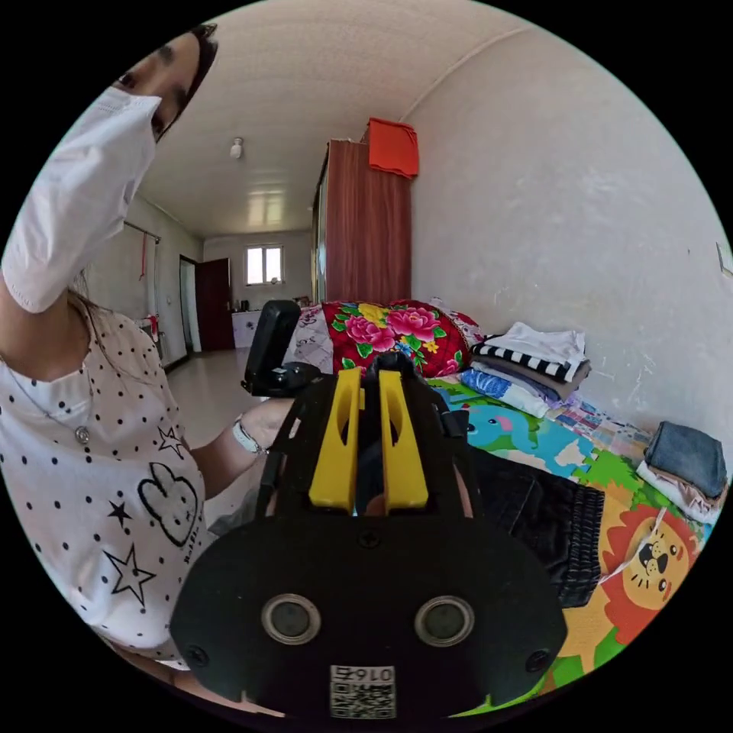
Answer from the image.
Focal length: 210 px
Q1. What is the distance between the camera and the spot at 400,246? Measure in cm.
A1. 202.6 cm

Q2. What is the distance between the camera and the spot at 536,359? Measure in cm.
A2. 79.4 cm

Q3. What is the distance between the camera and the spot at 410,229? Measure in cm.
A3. 201.0 cm

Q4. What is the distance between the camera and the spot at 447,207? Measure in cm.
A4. 152.9 cm

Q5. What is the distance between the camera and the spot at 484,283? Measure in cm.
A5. 141.1 cm

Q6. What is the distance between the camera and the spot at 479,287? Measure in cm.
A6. 146.5 cm

